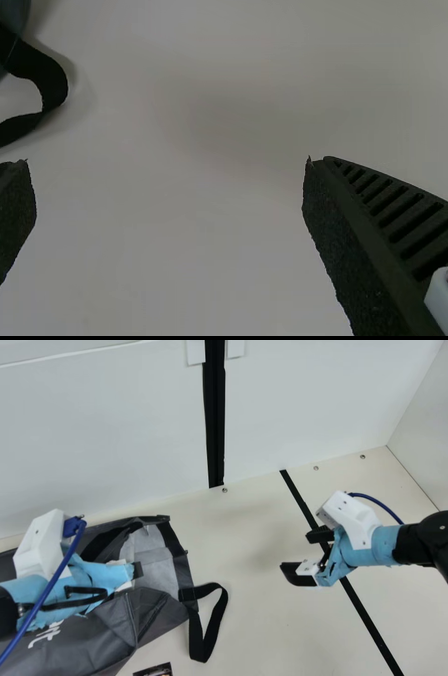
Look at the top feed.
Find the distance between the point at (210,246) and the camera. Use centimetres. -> Roughly 24.0 cm.
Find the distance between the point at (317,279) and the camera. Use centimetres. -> Roughly 23.0 cm.
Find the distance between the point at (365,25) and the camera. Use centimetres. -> Roughly 26.2 cm.
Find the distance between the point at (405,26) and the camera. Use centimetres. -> Roughly 25.8 cm.
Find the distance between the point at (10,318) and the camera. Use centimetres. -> Roughly 24.2 cm.
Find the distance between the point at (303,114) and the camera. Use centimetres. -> Roughly 25.2 cm.
